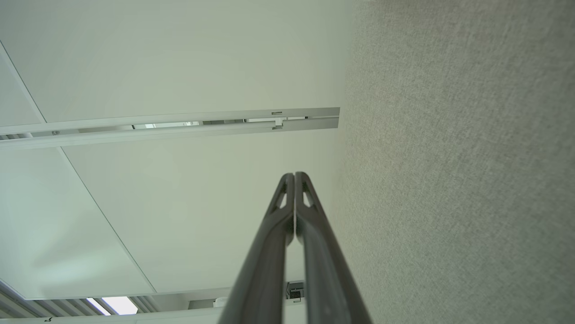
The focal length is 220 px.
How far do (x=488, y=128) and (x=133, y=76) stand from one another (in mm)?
846

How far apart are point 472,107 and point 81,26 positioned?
2.995 ft

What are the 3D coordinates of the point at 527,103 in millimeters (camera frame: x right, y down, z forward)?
(125, -30, 109)

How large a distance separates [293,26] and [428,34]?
1.755ft

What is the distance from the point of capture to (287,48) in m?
0.653

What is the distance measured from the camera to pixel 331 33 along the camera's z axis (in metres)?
0.635

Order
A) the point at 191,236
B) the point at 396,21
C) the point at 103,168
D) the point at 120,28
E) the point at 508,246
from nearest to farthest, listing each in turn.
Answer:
1. the point at 508,246
2. the point at 396,21
3. the point at 120,28
4. the point at 103,168
5. the point at 191,236

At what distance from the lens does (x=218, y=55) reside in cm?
65.6

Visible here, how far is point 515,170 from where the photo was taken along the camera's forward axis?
4.59 inches

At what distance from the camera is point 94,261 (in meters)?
1.102

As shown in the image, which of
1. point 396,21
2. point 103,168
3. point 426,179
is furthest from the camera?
point 103,168

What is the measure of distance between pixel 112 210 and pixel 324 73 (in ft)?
3.390

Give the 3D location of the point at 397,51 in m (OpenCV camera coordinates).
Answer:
(0.112, -0.110, 0.221)

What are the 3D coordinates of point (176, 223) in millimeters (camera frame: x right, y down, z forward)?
(-498, 285, 1003)

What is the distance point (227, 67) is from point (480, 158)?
26.74 inches

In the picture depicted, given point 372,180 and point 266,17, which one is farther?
point 266,17

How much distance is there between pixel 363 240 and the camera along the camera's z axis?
1.072 feet

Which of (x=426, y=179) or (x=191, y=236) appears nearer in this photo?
(x=426, y=179)

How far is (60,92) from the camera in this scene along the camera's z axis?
27.12 inches

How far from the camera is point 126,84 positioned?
690 millimetres

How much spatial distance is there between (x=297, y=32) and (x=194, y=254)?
3.615ft

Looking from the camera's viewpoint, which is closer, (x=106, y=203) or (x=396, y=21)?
(x=396, y=21)

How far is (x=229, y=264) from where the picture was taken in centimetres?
117.8
